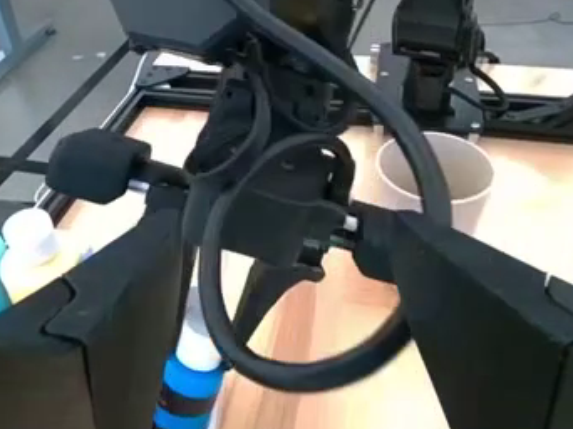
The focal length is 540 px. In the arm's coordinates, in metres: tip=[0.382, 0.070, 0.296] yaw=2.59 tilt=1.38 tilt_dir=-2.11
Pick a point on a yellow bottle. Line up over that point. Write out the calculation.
Yellow bottle: at (37, 262)
Going straight down, the gripper lands: below the picture
Gap right in the picture: about -0.137 m
Gap up in the picture: about 0.150 m
Picture right, in the arm's axes = (cos(yaw), sin(yaw)) = (cos(2.59), sin(2.59)) = (-0.852, 0.524)
Picture up, in the arm's axes = (-sin(yaw), cos(yaw)) = (-0.524, -0.852)
Move = gap right * picture right + gap up * picture up = -0.137 * (-0.852, 0.524) + 0.150 * (-0.524, -0.852) = (0.038, -0.200) m
New position = tip + move = (0.382, 0.070) + (0.038, -0.200) = (0.420, -0.130) m
Length of the move = sqrt(0.038^2 + (-0.200)^2) = 0.204 m
Lined up already (within 0.02 m)? 0.204 >= 0.02, so no
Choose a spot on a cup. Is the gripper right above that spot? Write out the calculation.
Cup: at (461, 156)
Going straight down, the gripper lands: below the picture
Gap right in the picture: about 0.151 m
Gap up in the picture: about 0.271 m
Picture right, in the arm's axes = (cos(yaw), sin(yaw)) = (cos(2.59), sin(2.59)) = (-0.852, 0.524)
Picture up, in the arm's axes = (-sin(yaw), cos(yaw)) = (-0.524, -0.852)
Move = gap right * picture right + gap up * picture up = 0.151 * (-0.852, 0.524) + 0.271 * (-0.524, -0.852) = (-0.271, -0.152) m
New position = tip + move = (0.382, 0.070) + (-0.271, -0.152) = (0.111, -0.082) m
Length of the move = sqrt((-0.271)^2 + (-0.152)^2) = 0.311 m
Lined up (within 0.02 m)? 0.311 >= 0.02, so no
